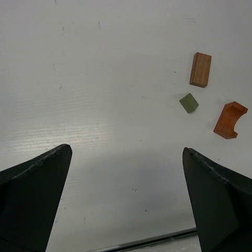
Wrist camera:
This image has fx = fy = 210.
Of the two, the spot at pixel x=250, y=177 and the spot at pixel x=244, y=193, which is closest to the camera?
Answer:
the spot at pixel x=244, y=193
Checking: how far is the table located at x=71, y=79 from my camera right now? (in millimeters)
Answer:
about 354 millimeters
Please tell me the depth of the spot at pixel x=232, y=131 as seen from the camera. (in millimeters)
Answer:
about 359 millimeters
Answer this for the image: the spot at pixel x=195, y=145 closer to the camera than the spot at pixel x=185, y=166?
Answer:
no
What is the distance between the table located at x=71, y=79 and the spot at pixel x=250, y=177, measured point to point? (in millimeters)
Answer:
about 370 millimeters
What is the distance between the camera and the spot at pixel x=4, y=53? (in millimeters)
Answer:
about 346 millimeters
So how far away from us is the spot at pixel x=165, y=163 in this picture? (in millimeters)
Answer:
about 356 millimeters
